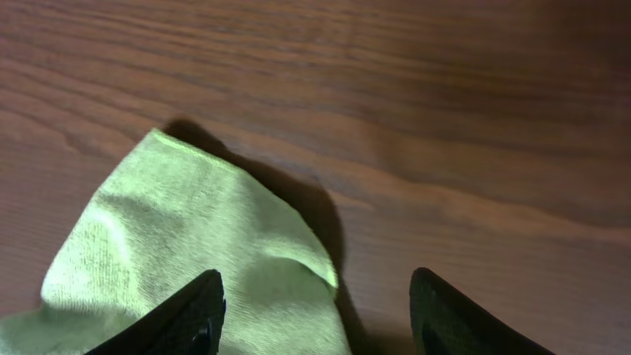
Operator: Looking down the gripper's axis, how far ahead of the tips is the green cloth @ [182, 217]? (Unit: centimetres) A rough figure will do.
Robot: 9 centimetres
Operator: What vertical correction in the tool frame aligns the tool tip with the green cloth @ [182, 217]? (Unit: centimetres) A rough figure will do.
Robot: down by 3 centimetres
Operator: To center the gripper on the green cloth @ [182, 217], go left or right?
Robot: left
